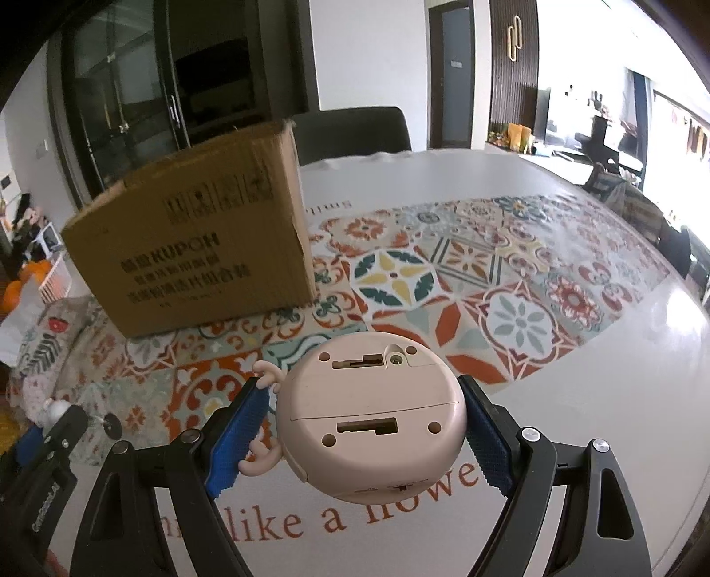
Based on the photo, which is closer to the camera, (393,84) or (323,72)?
(323,72)

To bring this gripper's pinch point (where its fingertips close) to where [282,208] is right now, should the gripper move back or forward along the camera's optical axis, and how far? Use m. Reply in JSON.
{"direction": "forward", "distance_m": 0.047}

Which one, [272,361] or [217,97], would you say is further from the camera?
[217,97]

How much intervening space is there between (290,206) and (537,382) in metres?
0.231

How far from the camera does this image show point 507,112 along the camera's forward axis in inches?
75.31

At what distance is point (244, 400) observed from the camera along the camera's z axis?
0.092 metres

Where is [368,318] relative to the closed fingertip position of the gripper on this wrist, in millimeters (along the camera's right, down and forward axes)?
(7, -25, 108)

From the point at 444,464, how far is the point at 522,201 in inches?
18.90

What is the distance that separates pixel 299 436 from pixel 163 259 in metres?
0.187

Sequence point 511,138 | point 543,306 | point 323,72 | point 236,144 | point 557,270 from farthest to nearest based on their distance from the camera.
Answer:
point 511,138, point 323,72, point 557,270, point 543,306, point 236,144

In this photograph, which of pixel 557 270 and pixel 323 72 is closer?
pixel 557 270

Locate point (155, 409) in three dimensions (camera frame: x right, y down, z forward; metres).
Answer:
(-0.178, 0.091, 0.178)

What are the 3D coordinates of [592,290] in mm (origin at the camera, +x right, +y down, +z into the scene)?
(283, -18, 242)

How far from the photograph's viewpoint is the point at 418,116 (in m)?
1.235

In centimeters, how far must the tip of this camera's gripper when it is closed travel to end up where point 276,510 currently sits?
10.7

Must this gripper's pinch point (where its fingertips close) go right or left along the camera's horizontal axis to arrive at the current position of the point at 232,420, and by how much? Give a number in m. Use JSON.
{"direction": "left", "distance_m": 0.044}

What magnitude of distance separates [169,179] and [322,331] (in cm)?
17.2

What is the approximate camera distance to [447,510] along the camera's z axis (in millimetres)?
127

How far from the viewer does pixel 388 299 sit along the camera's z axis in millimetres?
252

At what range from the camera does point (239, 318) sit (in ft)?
0.806

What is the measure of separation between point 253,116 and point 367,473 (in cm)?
335.2

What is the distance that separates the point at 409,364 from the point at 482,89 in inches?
117.66

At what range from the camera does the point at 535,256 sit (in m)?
0.287

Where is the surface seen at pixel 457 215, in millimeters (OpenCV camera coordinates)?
(140, -127, 357)

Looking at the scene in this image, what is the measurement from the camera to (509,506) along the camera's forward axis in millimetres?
45

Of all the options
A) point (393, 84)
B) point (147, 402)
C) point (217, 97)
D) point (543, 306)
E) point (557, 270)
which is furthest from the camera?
point (217, 97)

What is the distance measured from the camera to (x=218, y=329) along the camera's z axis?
0.239 meters
